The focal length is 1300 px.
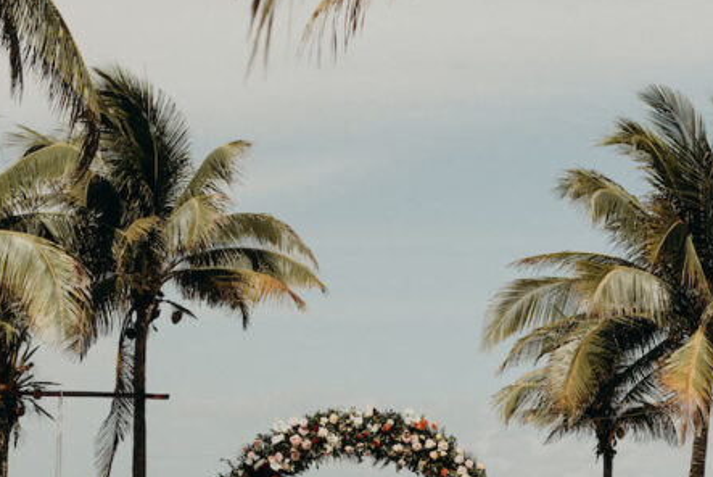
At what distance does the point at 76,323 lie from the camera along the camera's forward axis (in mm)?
14868

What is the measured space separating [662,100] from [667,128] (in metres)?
0.38

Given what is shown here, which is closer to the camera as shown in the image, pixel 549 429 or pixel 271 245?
pixel 271 245

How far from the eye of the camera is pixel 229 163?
18430 millimetres

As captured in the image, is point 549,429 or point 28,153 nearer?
point 28,153

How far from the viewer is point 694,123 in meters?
18.0

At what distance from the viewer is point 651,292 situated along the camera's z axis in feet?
55.7

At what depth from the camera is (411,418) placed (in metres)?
14.3

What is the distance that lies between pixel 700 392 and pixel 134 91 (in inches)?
343

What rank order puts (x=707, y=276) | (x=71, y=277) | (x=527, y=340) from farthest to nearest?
1. (x=527, y=340)
2. (x=707, y=276)
3. (x=71, y=277)

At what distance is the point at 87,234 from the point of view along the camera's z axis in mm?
18569

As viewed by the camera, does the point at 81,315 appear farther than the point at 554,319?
No

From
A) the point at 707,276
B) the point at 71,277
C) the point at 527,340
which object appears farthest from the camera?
the point at 527,340

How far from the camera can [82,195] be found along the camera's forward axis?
59.5ft

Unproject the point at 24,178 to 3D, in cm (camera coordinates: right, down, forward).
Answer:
(-430, -77, 1703)

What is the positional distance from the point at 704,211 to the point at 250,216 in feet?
20.4

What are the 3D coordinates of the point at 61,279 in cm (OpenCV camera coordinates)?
(-340, 48, 1505)

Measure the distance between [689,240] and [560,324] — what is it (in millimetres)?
4132

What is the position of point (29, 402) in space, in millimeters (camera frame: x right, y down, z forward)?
(-5354, 2676, 21168)

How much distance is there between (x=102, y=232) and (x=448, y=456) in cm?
677

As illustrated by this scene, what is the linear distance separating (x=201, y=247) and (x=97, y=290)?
1732 mm

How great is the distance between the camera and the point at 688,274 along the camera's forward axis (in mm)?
17338

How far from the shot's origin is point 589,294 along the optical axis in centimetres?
1804
